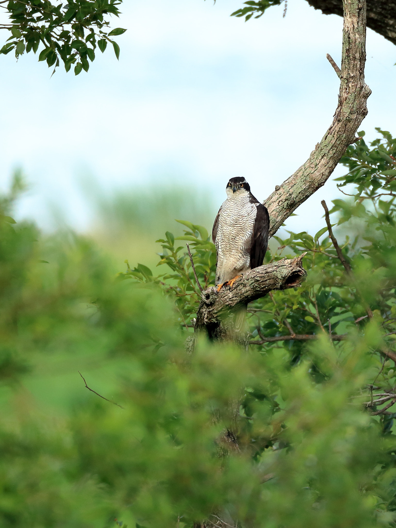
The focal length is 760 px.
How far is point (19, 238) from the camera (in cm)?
135.3
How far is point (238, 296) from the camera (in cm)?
245.2
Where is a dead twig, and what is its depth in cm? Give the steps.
Pixel: (341, 255)
Edge pixels: (321, 200), (370, 318)
Span in pixels = √((370 − 321)² + (318 − 200)²) = 128 px
True span ≈ 45.0 cm
Distance = focal length × true span ÷ span in pixels = 760 × 45.0 ÷ 128 = 267.2 cm
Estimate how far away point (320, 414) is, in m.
1.426
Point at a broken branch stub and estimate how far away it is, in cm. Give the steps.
Pixel: (246, 292)
Edge pixels: (195, 323), (305, 254)
Span in pixels = √((305 − 195)² + (323 − 254)²) = 130 px
True span ≈ 42.0 cm
Distance = focal length × true span ÷ span in pixels = 760 × 42.0 ÷ 130 = 245.5 cm
